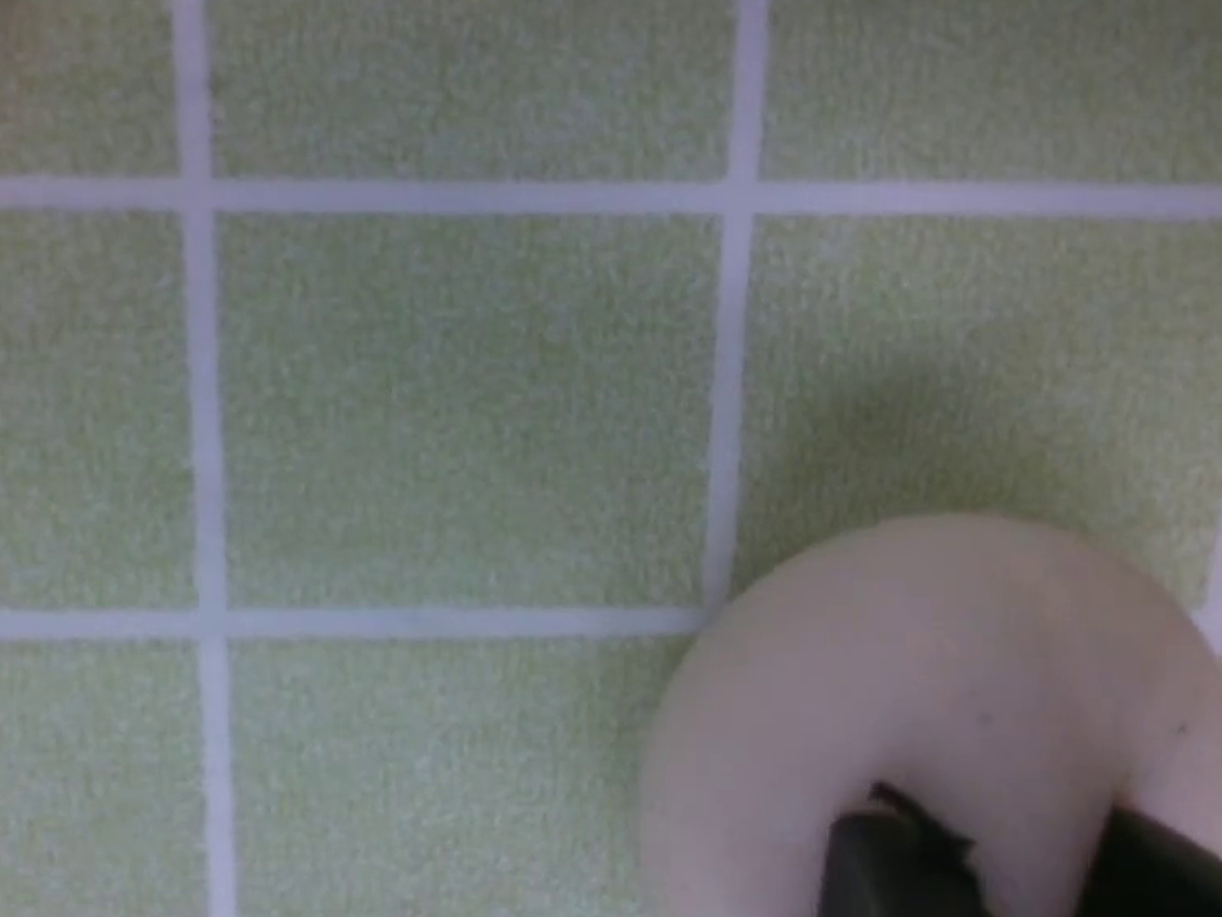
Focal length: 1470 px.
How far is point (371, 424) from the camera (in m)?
0.13
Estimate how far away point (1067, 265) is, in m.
0.13
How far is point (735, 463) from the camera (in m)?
0.14
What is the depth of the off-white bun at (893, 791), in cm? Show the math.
True size ≈ 4.8 cm
Edge pixels: (653, 911), (1203, 639)
Apparent size = √((1203 - 653)² + (911 - 639)²) = 614 px
Distance from the camera = focal length × true size / apparent size = 1470 × 4.8 / 614 = 11.5 cm
